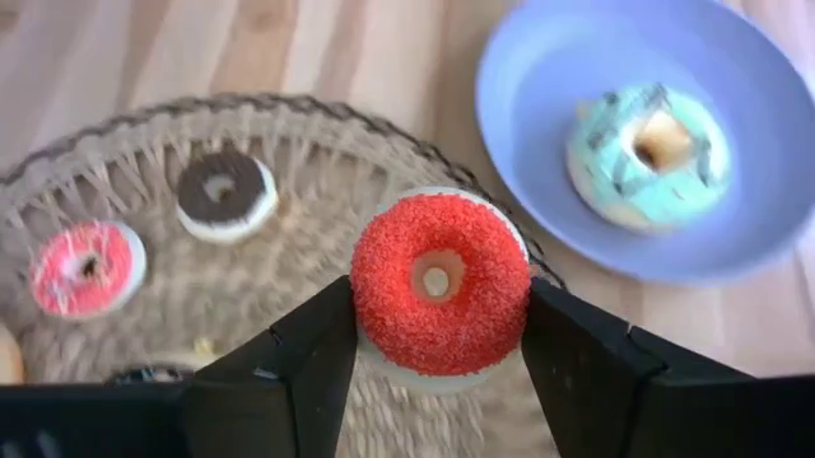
Which of the image's two halves, right or left, should you print if you want the green-iced donut seen at [646, 148] out of the print?
=> left
Imagine walking toward the camera from a point far beyond both objects along its line of sight. Which would you reach first, the red donut seen at [446, 335] or the green-iced donut seen at [646, 148]?
=> the green-iced donut
Suppose I rotate this shot 90° counterclockwise to make it portrait. Will the red donut seen at [446, 335] sit lower or higher in the frame than the green-iced donut seen at [646, 148]?
=> lower
Where should a highlight box go to cover the lavender plate seen at [573, 48], left or right?
=> right
When carrying the red donut seen at [446, 335] past obstacles, does the arm need more clearance than with the green-iced donut seen at [646, 148]?
=> no
If a ripple spread out evenly in all directions from the camera, which object would it pass first, the red donut seen at [446, 335] or the green-iced donut seen at [646, 148]?
=> the red donut
